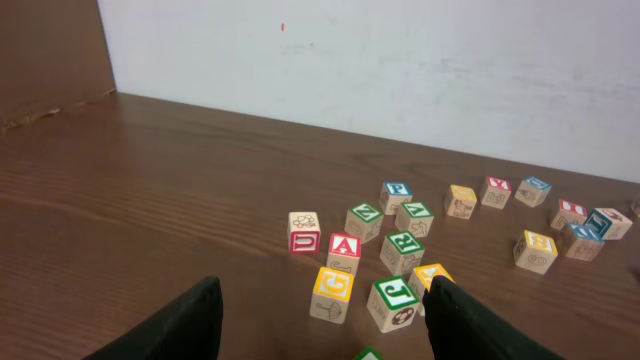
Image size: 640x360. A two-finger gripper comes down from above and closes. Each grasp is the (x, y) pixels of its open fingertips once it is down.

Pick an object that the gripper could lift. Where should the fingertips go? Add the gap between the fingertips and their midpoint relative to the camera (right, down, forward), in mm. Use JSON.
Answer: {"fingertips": [[505, 249], [556, 266]], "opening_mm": 52, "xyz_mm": [231, 85, 357]}

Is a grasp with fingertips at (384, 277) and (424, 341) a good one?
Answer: Yes

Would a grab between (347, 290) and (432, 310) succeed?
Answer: No

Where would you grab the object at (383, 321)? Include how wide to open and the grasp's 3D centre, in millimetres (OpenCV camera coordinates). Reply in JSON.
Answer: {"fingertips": [[367, 277], [405, 352]], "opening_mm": 75, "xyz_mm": [54, 112, 278]}

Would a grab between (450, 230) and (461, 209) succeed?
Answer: No

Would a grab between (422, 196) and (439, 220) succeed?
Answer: No

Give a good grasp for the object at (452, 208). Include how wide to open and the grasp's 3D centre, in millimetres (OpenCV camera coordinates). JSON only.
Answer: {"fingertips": [[437, 203], [477, 211]], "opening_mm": 52, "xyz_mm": [178, 36, 426]}

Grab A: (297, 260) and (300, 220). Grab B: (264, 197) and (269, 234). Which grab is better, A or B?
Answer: A

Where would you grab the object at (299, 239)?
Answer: [[277, 238], [326, 238]]

